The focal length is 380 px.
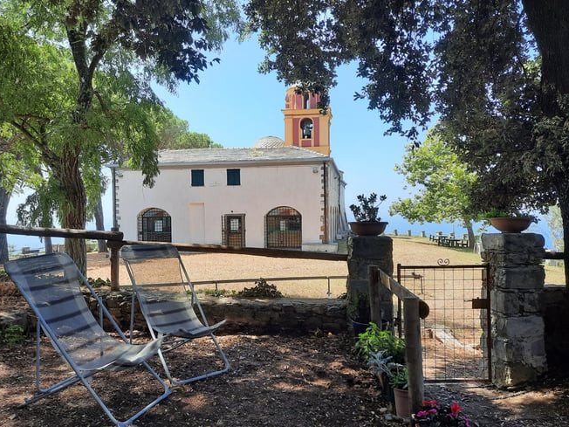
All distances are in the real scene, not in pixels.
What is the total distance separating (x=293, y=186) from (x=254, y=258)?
404 centimetres

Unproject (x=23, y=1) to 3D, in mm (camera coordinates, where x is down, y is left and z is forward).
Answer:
(-2381, 2926, 4266)

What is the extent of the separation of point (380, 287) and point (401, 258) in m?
12.4

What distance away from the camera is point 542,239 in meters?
3.61

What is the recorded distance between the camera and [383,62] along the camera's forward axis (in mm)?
5502

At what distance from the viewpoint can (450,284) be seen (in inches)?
448

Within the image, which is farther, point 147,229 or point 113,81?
point 147,229

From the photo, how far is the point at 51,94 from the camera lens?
622 cm

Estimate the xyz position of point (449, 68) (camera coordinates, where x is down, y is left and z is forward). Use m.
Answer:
(-1.98, -2.25, 5.29)

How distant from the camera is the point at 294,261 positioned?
55.4ft

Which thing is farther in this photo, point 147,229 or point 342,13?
point 147,229

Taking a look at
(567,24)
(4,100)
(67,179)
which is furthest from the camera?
(67,179)

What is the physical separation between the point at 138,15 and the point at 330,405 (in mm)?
3922

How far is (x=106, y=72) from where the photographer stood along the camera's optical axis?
297 inches

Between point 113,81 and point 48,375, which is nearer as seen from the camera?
point 48,375

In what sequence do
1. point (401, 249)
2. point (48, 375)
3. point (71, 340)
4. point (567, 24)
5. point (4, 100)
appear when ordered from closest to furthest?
point (71, 340), point (48, 375), point (567, 24), point (4, 100), point (401, 249)

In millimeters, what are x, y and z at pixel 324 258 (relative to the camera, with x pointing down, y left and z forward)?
(495, -431, 4200)

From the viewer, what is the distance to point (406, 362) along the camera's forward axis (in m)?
2.30

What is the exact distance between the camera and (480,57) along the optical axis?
502cm

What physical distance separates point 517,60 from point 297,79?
297 centimetres

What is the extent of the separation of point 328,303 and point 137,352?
221cm

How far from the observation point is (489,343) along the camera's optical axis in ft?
12.3

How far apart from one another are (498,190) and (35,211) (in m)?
6.68
